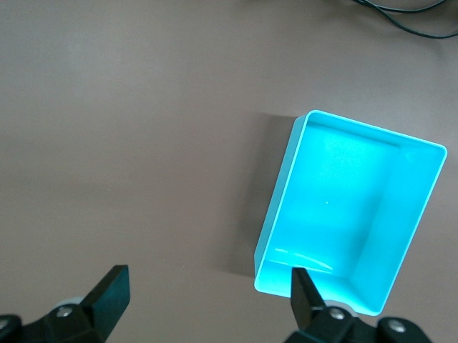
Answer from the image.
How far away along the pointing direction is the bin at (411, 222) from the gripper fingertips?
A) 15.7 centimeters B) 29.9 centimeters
B) 29.9 centimeters
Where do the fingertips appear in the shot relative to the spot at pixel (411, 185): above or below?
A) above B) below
B) below
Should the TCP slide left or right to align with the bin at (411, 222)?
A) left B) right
B) right
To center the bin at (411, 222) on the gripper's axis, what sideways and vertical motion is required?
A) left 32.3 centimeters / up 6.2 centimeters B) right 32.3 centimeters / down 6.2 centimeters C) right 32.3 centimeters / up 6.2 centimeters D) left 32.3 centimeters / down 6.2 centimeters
B) right 32.3 centimeters / down 6.2 centimeters
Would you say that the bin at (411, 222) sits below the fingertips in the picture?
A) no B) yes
A) no
